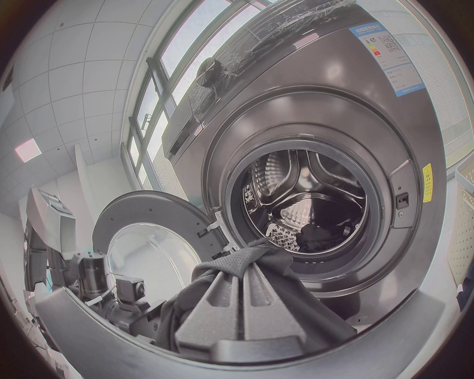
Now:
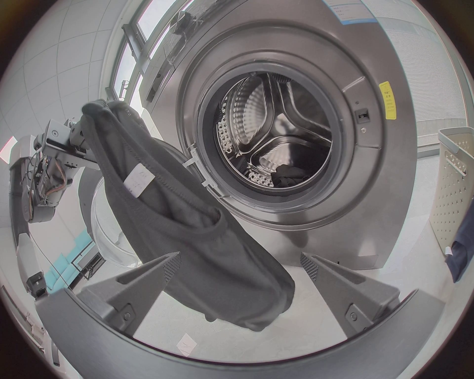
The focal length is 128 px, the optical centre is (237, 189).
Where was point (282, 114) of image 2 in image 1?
[306, 168]
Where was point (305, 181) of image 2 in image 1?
[334, 248]
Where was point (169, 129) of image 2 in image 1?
[193, 188]
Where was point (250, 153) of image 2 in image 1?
[271, 205]
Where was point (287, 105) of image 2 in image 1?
[312, 162]
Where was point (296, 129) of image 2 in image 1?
[319, 184]
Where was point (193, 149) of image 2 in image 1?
[217, 212]
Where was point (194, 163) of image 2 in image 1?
[218, 227]
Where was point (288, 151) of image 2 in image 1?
[312, 205]
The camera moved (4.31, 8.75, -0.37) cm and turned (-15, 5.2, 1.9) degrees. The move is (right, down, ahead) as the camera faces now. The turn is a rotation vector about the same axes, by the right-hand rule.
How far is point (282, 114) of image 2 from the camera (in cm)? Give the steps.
Same point in image 1: (306, 168)
Lens distortion: too large to triangulate
Depth by eye ≈ 41.6 cm
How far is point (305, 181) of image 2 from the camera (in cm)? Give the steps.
Same point in image 1: (334, 248)
Lens distortion: too large to triangulate
Depth by eye ≈ 30.8 cm
